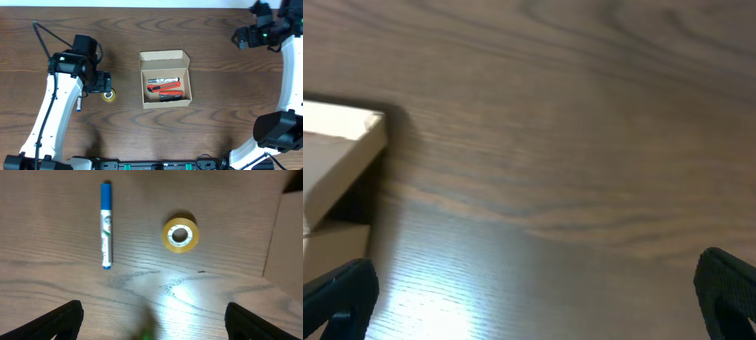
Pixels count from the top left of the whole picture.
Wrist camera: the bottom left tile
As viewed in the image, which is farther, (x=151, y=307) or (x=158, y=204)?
(x=151, y=307)

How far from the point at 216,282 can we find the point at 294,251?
11.6 cm

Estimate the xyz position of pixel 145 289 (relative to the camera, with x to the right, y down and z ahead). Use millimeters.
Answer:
(-13, 64, 289)

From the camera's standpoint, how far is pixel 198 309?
0.952 ft

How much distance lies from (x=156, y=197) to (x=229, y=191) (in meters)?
0.111

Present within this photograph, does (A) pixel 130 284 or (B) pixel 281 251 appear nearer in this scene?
(B) pixel 281 251

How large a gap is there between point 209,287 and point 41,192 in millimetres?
336

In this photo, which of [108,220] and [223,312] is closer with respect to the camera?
[108,220]

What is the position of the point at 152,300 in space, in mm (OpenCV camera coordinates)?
(-1, 87, 295)

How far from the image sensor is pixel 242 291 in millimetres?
272

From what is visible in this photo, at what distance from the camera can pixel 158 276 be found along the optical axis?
280mm

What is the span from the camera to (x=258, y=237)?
0.801 feet

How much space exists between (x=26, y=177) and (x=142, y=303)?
0.297 m

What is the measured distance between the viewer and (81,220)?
265mm

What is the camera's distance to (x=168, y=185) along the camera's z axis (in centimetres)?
23.6

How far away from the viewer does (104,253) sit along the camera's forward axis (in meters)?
0.260

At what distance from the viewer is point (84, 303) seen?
312 millimetres
